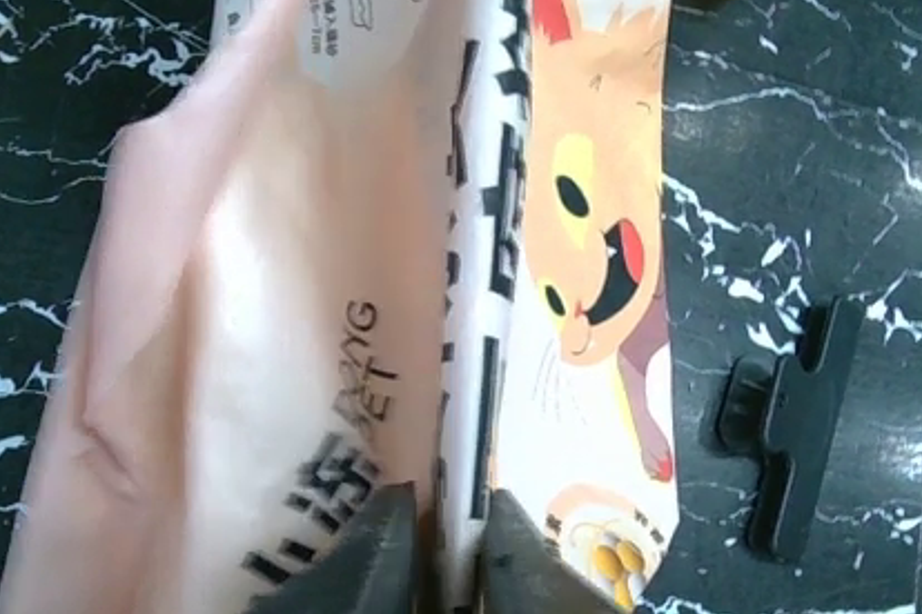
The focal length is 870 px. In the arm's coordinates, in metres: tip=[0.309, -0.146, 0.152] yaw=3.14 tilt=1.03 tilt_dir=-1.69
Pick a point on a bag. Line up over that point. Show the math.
Bag: at (268, 359)
Spot straight below the gripper: (364, 519)
Error right in the image ≈ -0.031 m
Error up in the image ≈ 0.025 m
Image right, in the arm's axes = (cos(yaw), sin(yaw)) = (cos(3.14), sin(3.14)) = (-1.000, 0.002)
Image up, in the arm's axes = (-sin(yaw), cos(yaw)) = (-0.002, -1.000)
Move = error right × image right + error up × image up = -0.031 × (-1.000, 0.002) + 0.025 × (-0.002, -1.000) = (0.031, -0.025) m
Target = tip + move = (0.309, -0.146) + (0.031, -0.025) = (0.340, -0.171) m
Length of the move = √(0.031² + (-0.025)²) = 0.040 m
Lined up already (within 0.02 m)? 0.040 ≥ 0.02, so no
